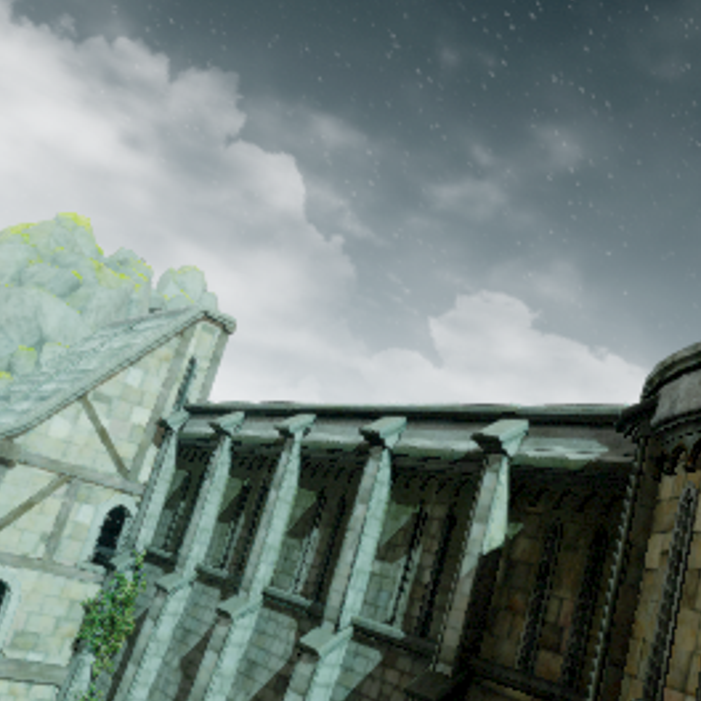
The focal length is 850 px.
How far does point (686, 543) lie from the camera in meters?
9.21

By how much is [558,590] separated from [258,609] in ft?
29.4

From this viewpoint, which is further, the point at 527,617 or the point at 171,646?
the point at 171,646

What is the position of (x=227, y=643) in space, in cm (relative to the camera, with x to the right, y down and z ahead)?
(-269, 674, 1966)

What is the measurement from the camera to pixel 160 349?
2793 cm

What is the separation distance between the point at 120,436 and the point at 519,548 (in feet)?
52.5

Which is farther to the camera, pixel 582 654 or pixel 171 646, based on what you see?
pixel 171 646

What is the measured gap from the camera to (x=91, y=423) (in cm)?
2663

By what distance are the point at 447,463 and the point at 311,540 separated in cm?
468

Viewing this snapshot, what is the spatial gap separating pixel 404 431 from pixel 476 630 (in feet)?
16.4

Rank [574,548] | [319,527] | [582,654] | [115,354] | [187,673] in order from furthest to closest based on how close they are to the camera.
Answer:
[115,354] → [187,673] → [319,527] → [574,548] → [582,654]

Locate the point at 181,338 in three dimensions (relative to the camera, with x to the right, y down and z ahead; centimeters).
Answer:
(-524, -30, 2827)

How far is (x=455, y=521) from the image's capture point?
1600 cm

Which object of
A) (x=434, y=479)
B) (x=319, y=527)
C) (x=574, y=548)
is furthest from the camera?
(x=319, y=527)

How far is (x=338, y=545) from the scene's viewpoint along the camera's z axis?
18722 millimetres

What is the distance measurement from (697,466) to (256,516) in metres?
14.5

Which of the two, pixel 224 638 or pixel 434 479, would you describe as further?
pixel 224 638

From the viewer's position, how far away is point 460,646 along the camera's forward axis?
14142mm

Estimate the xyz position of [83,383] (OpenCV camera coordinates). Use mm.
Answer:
(-7709, 1069, 26321)

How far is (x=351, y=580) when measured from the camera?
17.3m

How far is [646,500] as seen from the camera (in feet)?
35.0

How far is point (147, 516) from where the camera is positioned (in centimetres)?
2656

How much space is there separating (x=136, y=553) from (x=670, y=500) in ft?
63.7
